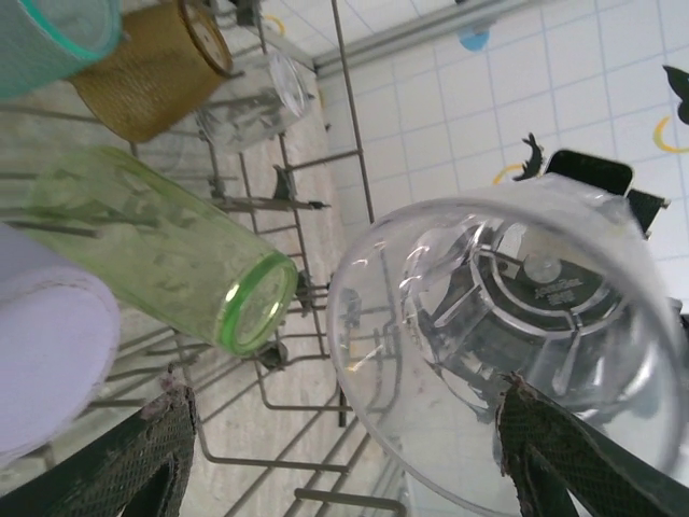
The rack at (259, 377) is located 38.9 cm from the end effector's fingertips.
